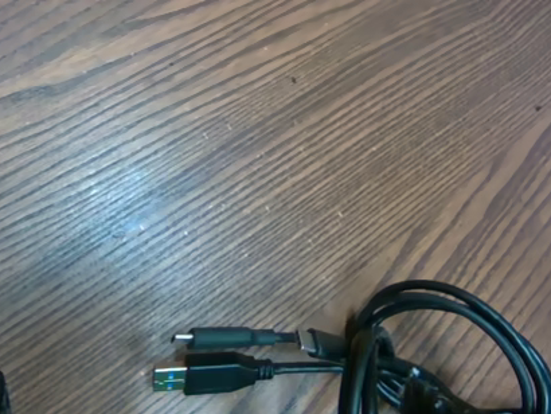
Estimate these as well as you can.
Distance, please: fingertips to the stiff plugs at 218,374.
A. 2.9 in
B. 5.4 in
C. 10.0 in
A
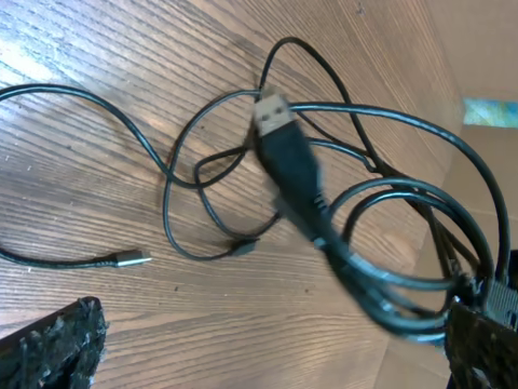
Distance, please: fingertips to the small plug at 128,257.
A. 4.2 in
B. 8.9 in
B
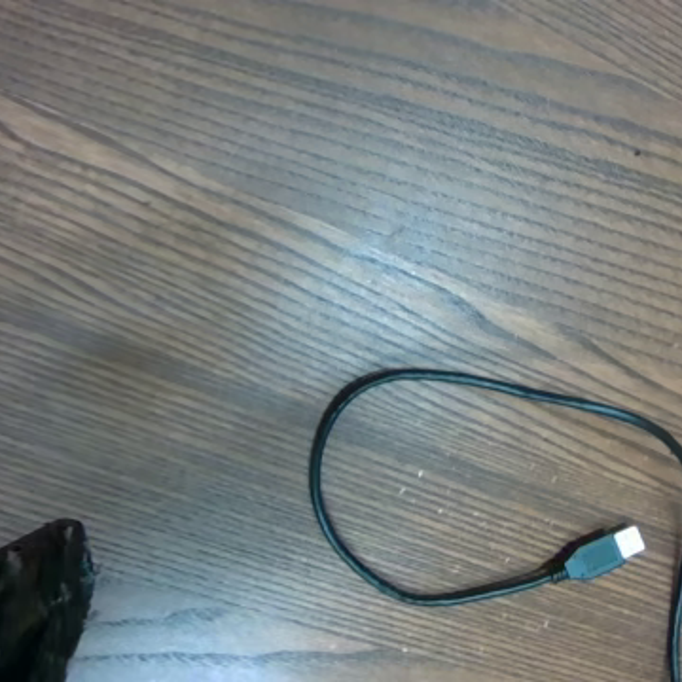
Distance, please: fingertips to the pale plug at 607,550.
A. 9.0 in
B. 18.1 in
A
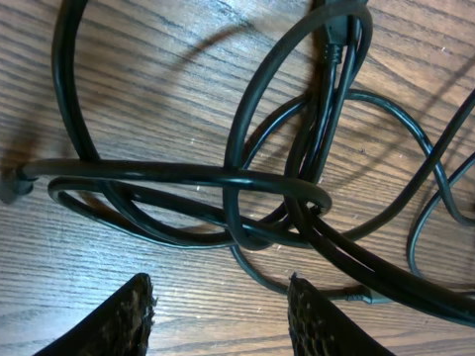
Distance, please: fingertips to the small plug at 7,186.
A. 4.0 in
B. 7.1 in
A
